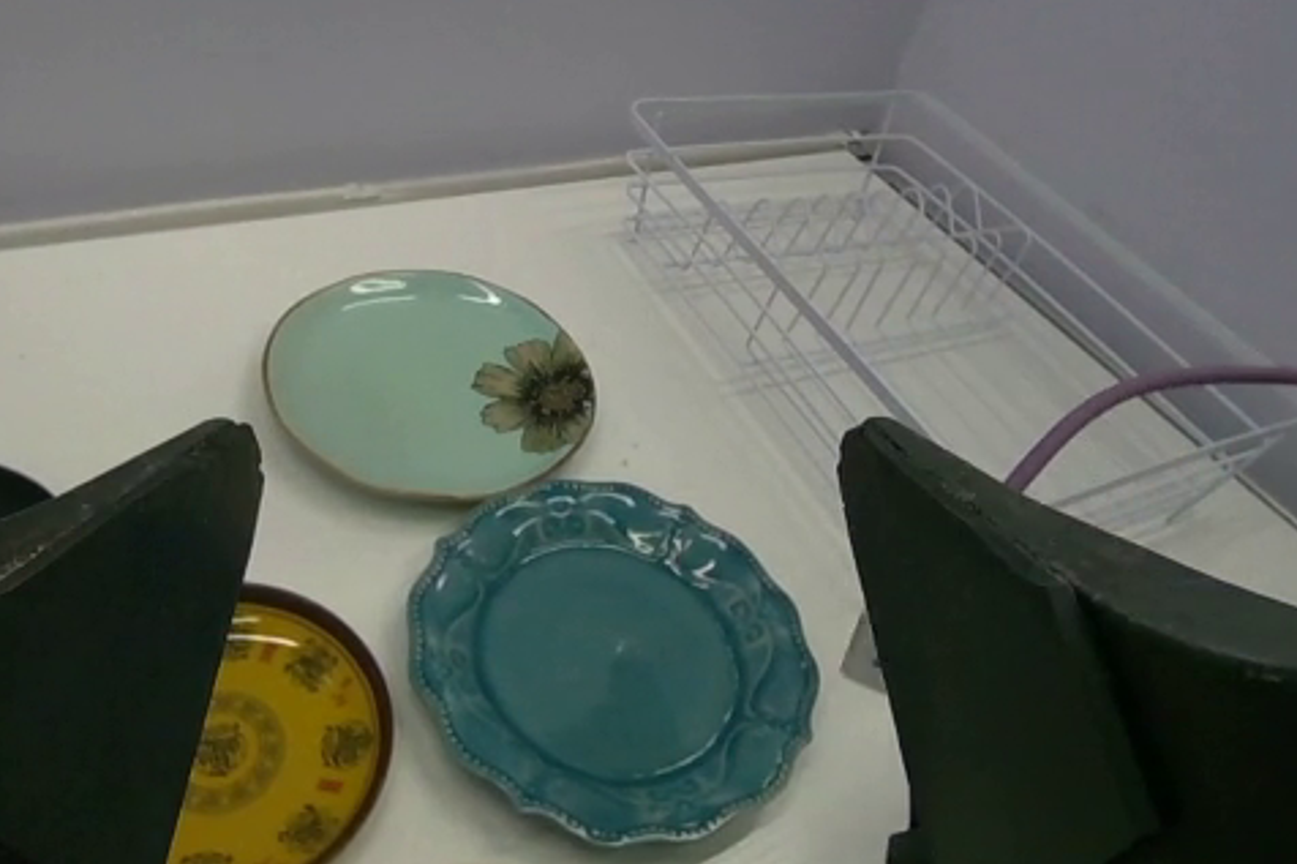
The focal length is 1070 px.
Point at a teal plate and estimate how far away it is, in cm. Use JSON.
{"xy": [611, 660], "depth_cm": 52.9}
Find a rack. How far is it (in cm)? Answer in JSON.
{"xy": [870, 265], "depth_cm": 89.2}
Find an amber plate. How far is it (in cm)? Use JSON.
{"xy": [290, 769], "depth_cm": 45.3}
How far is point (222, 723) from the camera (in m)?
0.461
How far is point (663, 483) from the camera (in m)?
0.639
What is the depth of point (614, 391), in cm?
69.3
